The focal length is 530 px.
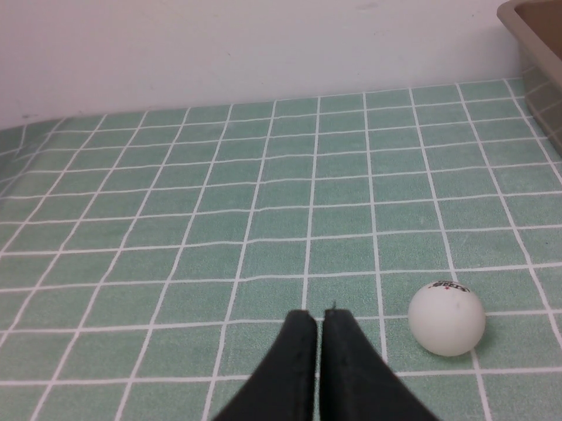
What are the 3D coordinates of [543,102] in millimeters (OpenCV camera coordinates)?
(210, -87, 416)

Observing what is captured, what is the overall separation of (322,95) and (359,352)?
18.85 inches

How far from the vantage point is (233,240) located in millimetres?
373

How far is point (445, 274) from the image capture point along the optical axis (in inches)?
12.82

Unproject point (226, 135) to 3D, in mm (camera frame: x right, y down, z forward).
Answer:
(-51, -70, 497)

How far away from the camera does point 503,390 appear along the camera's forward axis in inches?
10.18

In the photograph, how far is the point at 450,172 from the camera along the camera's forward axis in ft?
1.356

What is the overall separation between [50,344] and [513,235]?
29.8cm

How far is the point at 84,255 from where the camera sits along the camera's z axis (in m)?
0.377

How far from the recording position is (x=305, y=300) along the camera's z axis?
1.050 feet

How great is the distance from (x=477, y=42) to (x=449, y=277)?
29.2 centimetres

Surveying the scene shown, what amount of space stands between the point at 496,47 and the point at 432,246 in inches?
10.69

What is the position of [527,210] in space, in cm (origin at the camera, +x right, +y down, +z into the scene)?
(17.4, 0.0, 36.7)

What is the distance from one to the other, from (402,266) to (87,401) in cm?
19.7

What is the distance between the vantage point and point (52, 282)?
1.173ft

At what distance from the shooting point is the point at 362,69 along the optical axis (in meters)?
0.532

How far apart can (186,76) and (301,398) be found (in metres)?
0.502

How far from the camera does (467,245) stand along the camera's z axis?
345mm

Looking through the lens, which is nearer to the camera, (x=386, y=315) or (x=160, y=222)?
(x=386, y=315)

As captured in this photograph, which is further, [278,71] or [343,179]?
[278,71]

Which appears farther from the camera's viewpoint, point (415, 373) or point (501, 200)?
point (501, 200)

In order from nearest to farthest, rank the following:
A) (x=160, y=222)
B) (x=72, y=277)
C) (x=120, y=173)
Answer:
(x=72, y=277) < (x=160, y=222) < (x=120, y=173)

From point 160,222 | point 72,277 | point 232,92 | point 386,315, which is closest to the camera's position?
point 386,315
